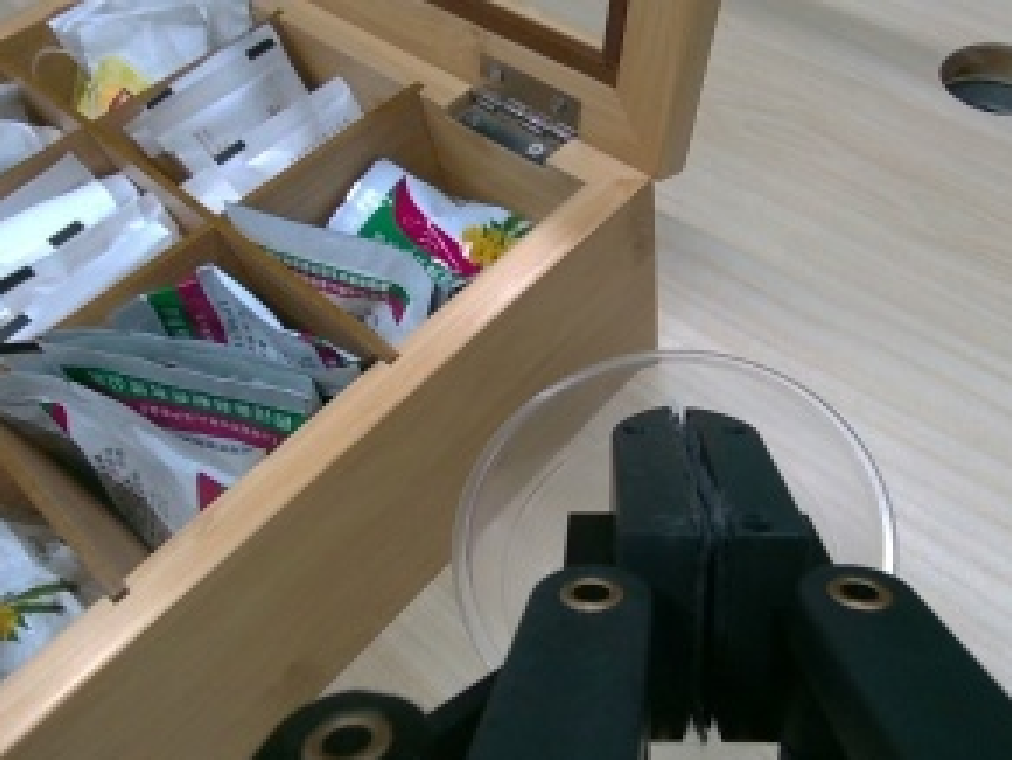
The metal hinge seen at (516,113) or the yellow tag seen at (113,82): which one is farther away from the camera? the yellow tag
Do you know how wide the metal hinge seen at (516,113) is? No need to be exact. 2 cm
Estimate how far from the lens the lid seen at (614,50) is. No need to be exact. 19 cm
